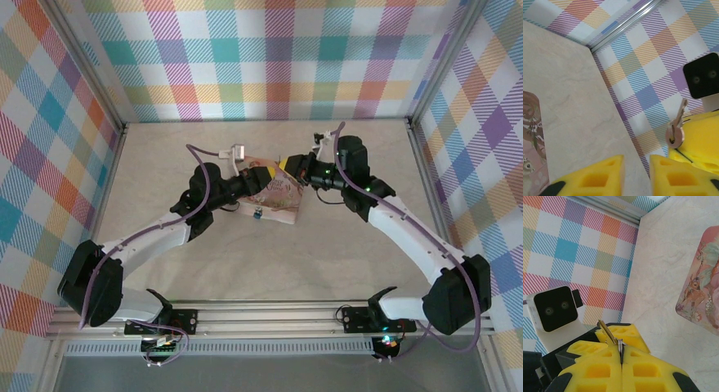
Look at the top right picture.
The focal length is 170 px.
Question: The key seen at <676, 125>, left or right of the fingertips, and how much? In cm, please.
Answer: 2.5 centimetres to the right

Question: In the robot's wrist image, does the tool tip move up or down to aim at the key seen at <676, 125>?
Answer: up

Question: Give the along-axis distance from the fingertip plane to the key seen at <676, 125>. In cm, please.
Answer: approx. 1.6 centimetres

